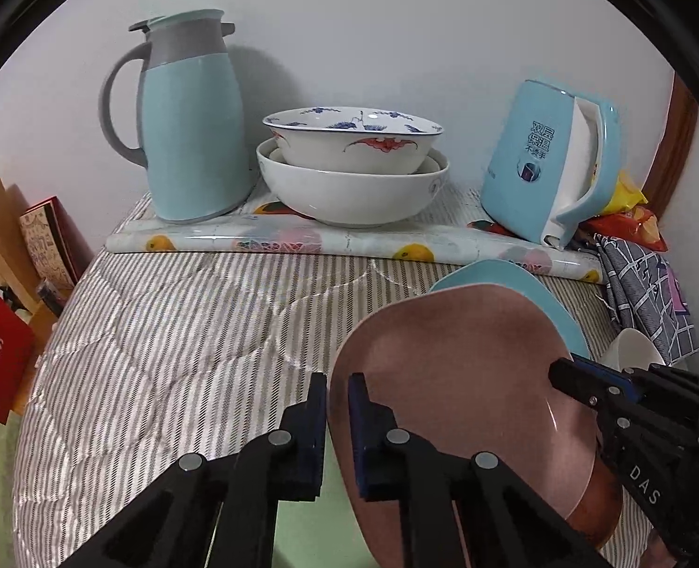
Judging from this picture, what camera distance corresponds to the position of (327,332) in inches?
8.32

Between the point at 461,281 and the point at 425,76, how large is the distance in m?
0.28

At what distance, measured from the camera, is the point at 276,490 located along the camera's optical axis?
0.200 ft

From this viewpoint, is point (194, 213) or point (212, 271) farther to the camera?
point (194, 213)

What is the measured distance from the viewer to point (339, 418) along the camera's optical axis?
0.357 ft

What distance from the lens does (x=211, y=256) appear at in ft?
0.85

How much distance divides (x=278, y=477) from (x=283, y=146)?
0.25 metres

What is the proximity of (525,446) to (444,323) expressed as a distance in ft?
0.28

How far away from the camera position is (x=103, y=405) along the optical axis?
0.476 feet

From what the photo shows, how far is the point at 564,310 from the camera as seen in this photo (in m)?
0.21

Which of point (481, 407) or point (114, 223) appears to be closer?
point (481, 407)

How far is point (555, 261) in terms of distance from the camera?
261 millimetres

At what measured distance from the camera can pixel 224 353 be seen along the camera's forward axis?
0.626 feet

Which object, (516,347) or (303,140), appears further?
(303,140)

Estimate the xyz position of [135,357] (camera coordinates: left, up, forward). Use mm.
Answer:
(171, -56, 178)

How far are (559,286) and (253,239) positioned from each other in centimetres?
33.7

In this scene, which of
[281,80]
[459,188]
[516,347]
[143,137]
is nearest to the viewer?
[516,347]

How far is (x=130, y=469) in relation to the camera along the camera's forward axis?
0.392 feet

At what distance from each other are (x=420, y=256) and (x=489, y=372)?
0.441 feet

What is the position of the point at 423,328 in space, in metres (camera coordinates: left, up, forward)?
(-0.040, -0.023, 0.148)

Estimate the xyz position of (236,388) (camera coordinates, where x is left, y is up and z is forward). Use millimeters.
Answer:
(76, -70, 175)

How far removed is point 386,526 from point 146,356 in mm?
205

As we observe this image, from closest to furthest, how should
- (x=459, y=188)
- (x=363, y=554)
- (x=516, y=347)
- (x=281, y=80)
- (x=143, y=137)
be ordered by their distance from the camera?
(x=363, y=554) → (x=516, y=347) → (x=143, y=137) → (x=281, y=80) → (x=459, y=188)
